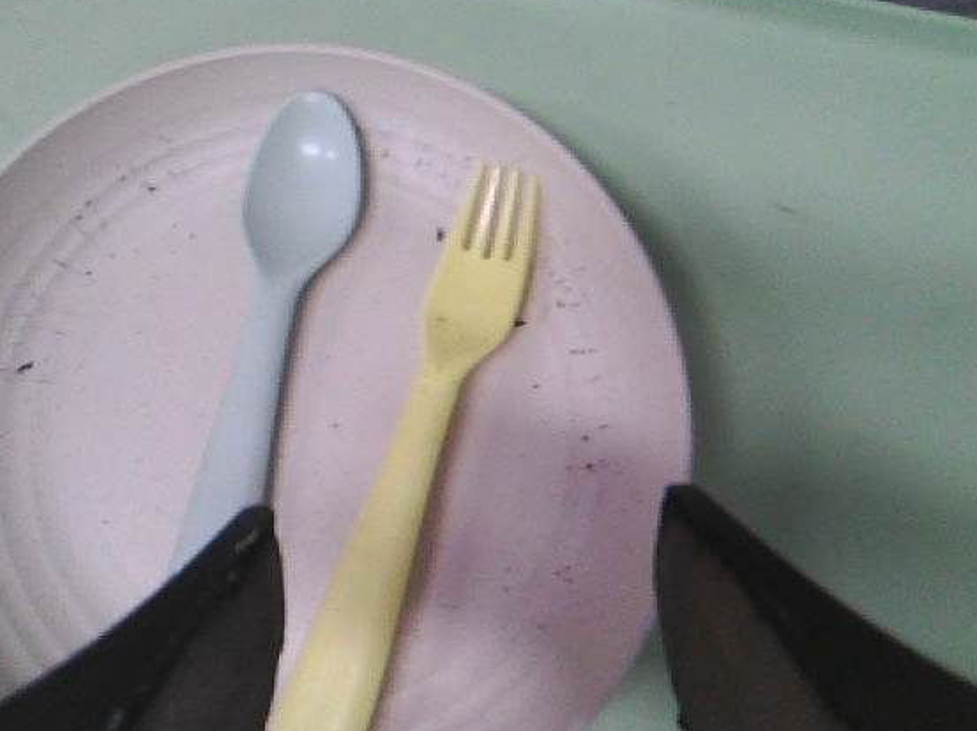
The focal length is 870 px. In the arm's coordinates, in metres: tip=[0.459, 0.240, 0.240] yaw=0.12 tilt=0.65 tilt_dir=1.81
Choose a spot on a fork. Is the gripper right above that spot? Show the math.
Fork: pixel (322, 715)
Going straight down, the gripper lands at: (523, 570)
Offset right in the image: about -0.047 m
Offset up in the image: about -0.031 m
Image right, in the arm's axes = (cos(yaw), sin(yaw)) = (cos(0.12), sin(0.12)) = (0.993, 0.120)
Image up, in the arm's axes = (-sin(yaw), cos(yaw)) = (-0.120, 0.993)
Move = offset right * image right + offset up * image up = -0.047 * (0.993, 0.120) + (-0.031) * (-0.120, 0.993) = (-0.043, -0.036) m
Goal = tip + move = (0.459, 0.240) + (-0.043, -0.036) = (0.416, 0.204) m
Distance to move = sqrt((-0.043)^2 + (-0.036)^2) = 0.056 m
Lined up (within 0.02 m)? 0.056 >= 0.02, so no
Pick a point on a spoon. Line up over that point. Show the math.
Spoon: pixel (302, 186)
Going straight down, the gripper lands at: (523, 570)
Offset right in the image: about -0.058 m
Offset up in the image: about 0.106 m
Image right, in the arm's axes = (cos(yaw), sin(yaw)) = (cos(0.12), sin(0.12)) = (0.993, 0.120)
Image up, in the arm's axes = (-sin(yaw), cos(yaw)) = (-0.120, 0.993)
Move = offset right * image right + offset up * image up = -0.058 * (0.993, 0.120) + 0.106 * (-0.120, 0.993) = (-0.070, 0.098) m
Goal = tip + move = (0.459, 0.240) + (-0.070, 0.098) = (0.389, 0.338) m
Distance to move = sqrt((-0.070)^2 + 0.098^2) = 0.120 m
Lined up before moving (within 0.02 m)? 0.120 >= 0.02, so no
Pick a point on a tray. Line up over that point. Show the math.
Tray: pixel (813, 154)
Going straight down, the gripper lands at: (523, 570)
Offset right in the image: about 0.086 m
Offset up in the image: about 0.112 m
Image right, in the arm's axes = (cos(yaw), sin(yaw)) = (cos(0.12), sin(0.12)) = (0.993, 0.120)
Image up, in the arm's axes = (-sin(yaw), cos(yaw)) = (-0.120, 0.993)
Move = offset right * image right + offset up * image up = 0.086 * (0.993, 0.120) + 0.112 * (-0.120, 0.993) = (0.072, 0.122) m
Goal = tip + move = (0.459, 0.240) + (0.072, 0.122) = (0.531, 0.362) m
Distance to move = sqrt(0.072^2 + 0.122^2) = 0.142 m
Lined up before moving (within 0.02 m)? 0.142 >= 0.02, so no
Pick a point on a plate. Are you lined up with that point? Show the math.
Plate: pixel (71, 322)
Going straight down, the gripper lands at: (523, 570)
Offset right in the image: about -0.123 m
Offset up in the image: about 0.070 m
Image right, in the arm's axes = (cos(yaw), sin(yaw)) = (cos(0.12), sin(0.12)) = (0.993, 0.120)
Image up, in the arm's axes = (-sin(yaw), cos(yaw)) = (-0.120, 0.993)
Move = offset right * image right + offset up * image up = -0.123 * (0.993, 0.120) + 0.070 * (-0.120, 0.993) = (-0.131, 0.055) m
Goal = tip + move = (0.459, 0.240) + (-0.131, 0.055) = (0.328, 0.295) m
Distance to move = sqrt((-0.131)^2 + 0.055^2) = 0.142 m
Lined up (within 0.02 m)? 0.142 >= 0.02, so no
